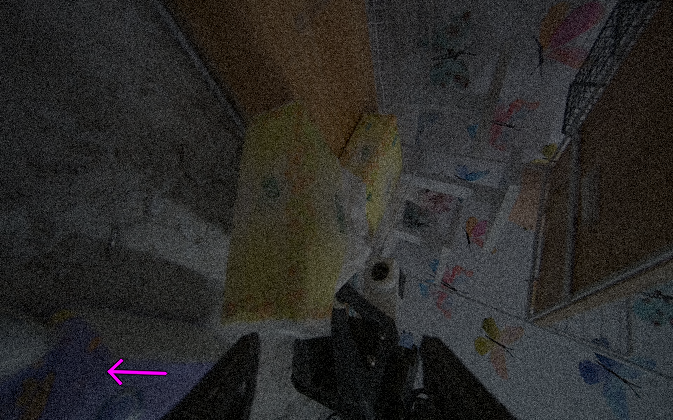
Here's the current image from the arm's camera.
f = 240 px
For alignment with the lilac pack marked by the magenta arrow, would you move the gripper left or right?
left
